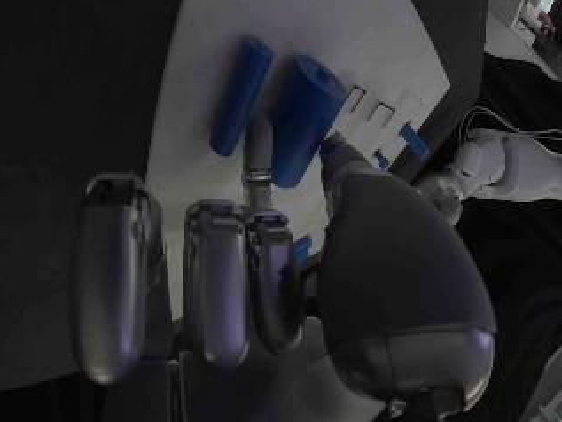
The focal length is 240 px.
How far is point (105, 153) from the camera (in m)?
0.092
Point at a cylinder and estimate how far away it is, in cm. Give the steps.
Pixel: (311, 101)
Endpoints: (275, 112), (323, 135)
Size in the image = sqrt((323 - 275)^2 + (135 - 112)^2) = 53 px
Physical size: about 2.8 cm
Depth = focal length * physical size / size in the image = 240 * 2.8 / 53 = 12.7 cm
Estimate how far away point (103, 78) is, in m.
0.072
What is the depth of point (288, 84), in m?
0.123
